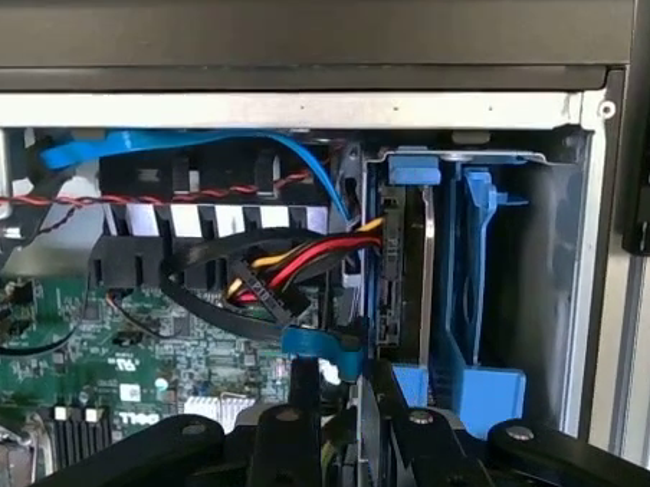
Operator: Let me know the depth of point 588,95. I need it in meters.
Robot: about 0.168m
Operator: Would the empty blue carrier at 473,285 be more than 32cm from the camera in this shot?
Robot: no
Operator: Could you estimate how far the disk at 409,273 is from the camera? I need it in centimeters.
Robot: about 20.2cm
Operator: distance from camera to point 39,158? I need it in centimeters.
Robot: about 20.6cm
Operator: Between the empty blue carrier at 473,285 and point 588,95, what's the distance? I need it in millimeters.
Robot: about 88mm
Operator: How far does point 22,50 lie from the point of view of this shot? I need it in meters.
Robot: about 0.173m
